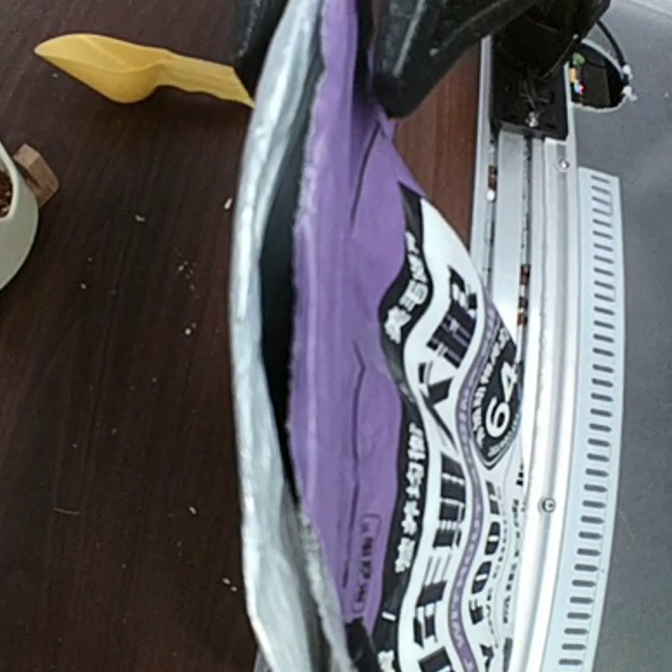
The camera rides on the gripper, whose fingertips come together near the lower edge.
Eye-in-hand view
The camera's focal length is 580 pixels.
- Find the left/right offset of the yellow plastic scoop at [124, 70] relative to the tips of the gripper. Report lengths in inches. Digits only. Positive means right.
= -6.3
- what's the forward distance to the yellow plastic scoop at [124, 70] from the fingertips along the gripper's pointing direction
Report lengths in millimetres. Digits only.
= 402
